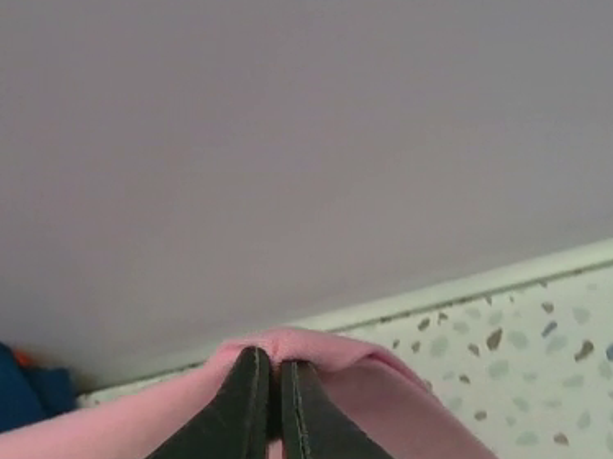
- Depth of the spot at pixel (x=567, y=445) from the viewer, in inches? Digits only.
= 19.5
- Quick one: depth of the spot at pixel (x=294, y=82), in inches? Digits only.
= 16.6
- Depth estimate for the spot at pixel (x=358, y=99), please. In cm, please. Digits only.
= 43.6
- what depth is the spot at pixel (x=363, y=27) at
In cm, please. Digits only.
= 38.9
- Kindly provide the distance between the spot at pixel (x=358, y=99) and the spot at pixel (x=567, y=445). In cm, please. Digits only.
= 31.1
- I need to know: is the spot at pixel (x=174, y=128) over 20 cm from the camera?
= Yes
